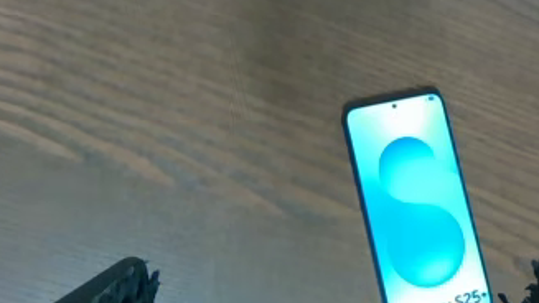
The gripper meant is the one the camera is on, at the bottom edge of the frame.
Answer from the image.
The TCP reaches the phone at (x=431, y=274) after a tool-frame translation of 6.1cm right, 18.9cm down and 20.0cm forward.
